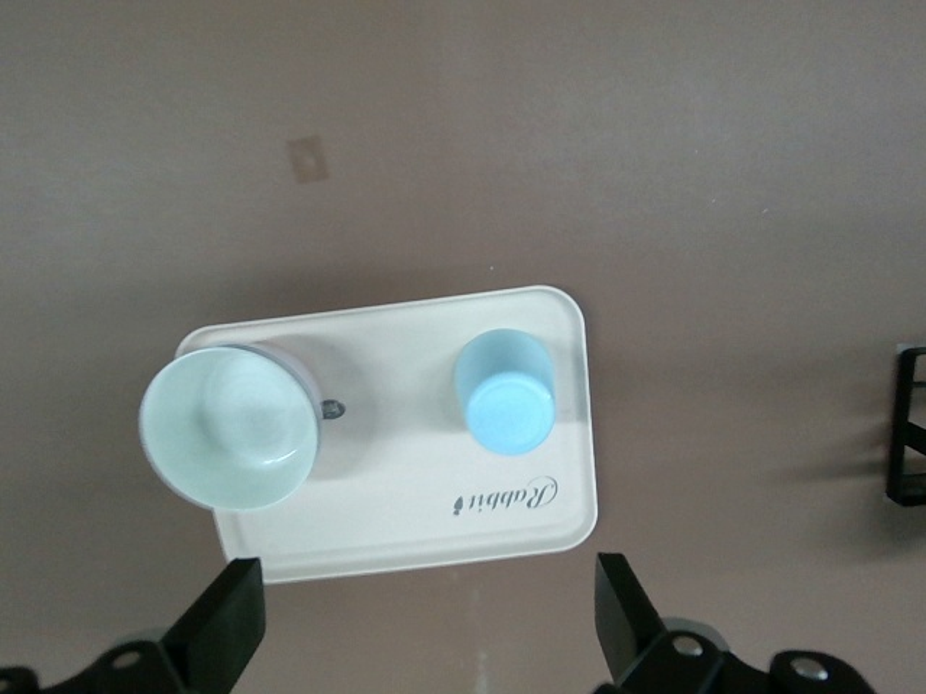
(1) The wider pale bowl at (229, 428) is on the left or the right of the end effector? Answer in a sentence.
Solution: The wider pale bowl at (229, 428) lies to the gripper's left.
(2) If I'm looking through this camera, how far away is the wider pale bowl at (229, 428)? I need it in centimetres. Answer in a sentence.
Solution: Relative to the camera, the wider pale bowl at (229, 428) sits at a depth of 42.3 cm.
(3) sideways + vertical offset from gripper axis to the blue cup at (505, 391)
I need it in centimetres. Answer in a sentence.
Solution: Relative to where the gripper currently aims, the blue cup at (505, 391) lies 3.3 cm right and 2.3 cm up.
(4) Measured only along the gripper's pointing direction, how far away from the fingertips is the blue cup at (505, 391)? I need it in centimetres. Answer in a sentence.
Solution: Along where the gripper points, the separation between its tips and the blue cup at (505, 391) is 18.2 cm.
